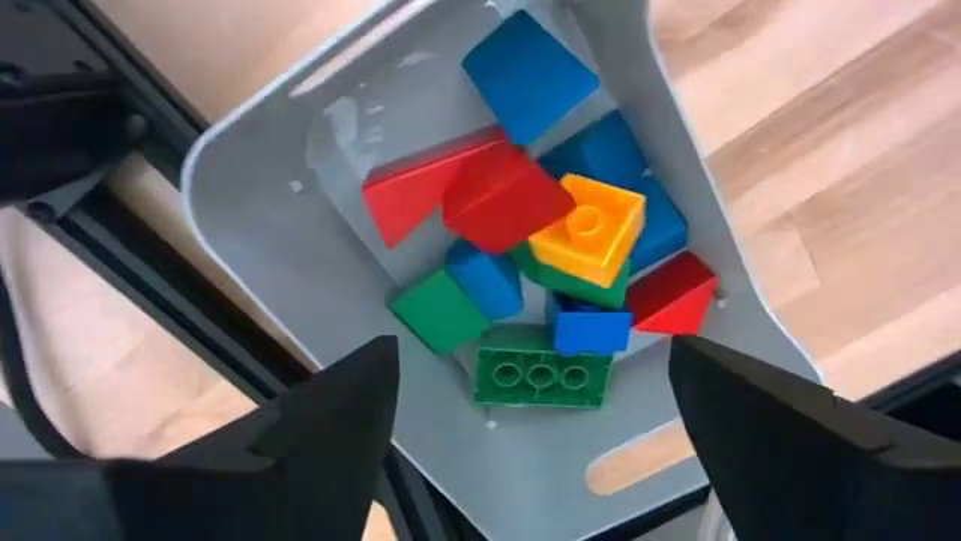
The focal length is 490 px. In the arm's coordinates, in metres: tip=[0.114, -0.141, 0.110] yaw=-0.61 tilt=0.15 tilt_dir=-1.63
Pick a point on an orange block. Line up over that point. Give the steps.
Orange block: pixel (581, 245)
Going straight down, the gripper lands at: (496, 230)
Offset right in the picture ~ 0.031 m
Offset up in the picture ~ -0.004 m
Picture right, in the arm's axes = (cos(yaw), sin(yaw)) = (cos(-0.61), sin(-0.61)) = (0.820, -0.573)
Picture up, in the arm's axes = (-sin(yaw), cos(yaw)) = (0.573, 0.820)
Move = offset right * picture right + offset up * picture up = 0.031 * (0.820, -0.573) + (-0.004) * (0.573, 0.820) = (0.023, -0.021) m
New position = tip + move = (0.114, -0.141) + (0.023, -0.021) = (0.137, -0.162) m
Distance to move = sqrt(0.023**2 + (-0.021)**2) = 0.031 m
Lined up before moving (within 0.02 m)? 0.031 >= 0.02, so no
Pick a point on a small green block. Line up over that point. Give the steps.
Small green block: pixel (431, 307)
Going straight down, the gripper lands at: (496, 230)
Offset right in the picture ~ -0.026 m
Offset up in the picture ~ -0.039 m
Picture right, in the arm's axes = (cos(yaw), sin(yaw)) = (cos(-0.61), sin(-0.61)) = (0.820, -0.573)
Picture up, in the arm's axes = (-sin(yaw), cos(yaw)) = (0.573, 0.820)
Move = offset right * picture right + offset up * picture up = -0.026 * (0.820, -0.573) + (-0.039) * (0.573, 0.820) = (-0.044, -0.017) m
New position = tip + move = (0.114, -0.141) + (-0.044, -0.017) = (0.070, -0.158) m
Distance to move = sqrt((-0.044)**2 + (-0.017)**2) = 0.047 m
Lined up before moving (within 0.02 m)? 0.047 >= 0.02, so no
